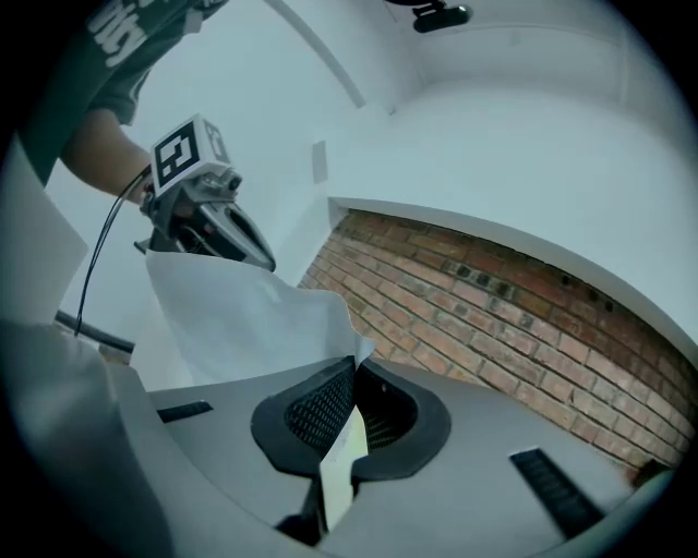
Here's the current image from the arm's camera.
Prompt: How far does the camera sit from the point at (490, 370), in mm?
Response: 339mm

Prompt: The point at (470, 251) — depth, in mm?
Response: 492mm

Prompt: How far from the camera would you say the point at (395, 241) is, in mm?
Response: 683mm

Prompt: Estimate the distance from the camera to the point at (354, 315). (Unit: mm)
Response: 649mm

